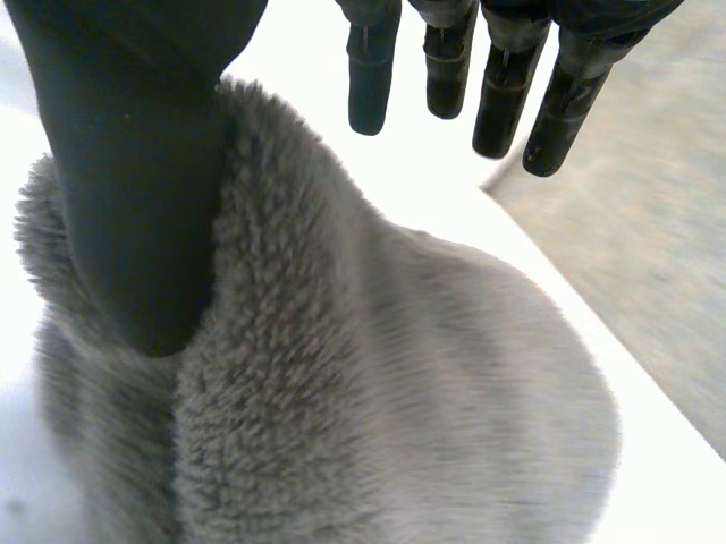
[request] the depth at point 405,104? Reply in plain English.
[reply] I'd say 72.0 cm.
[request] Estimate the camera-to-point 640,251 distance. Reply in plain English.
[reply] The camera is 65.2 cm from point 640,251.
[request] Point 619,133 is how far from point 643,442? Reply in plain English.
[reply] Straight line: 52.3 cm.
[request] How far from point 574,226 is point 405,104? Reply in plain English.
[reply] Roughly 34.5 cm.
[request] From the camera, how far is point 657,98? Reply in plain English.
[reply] Roughly 69.0 cm from the viewpoint.
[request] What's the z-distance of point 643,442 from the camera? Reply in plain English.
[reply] Maybe 40.1 cm.
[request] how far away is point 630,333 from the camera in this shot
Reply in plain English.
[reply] 63.5 cm from the camera.
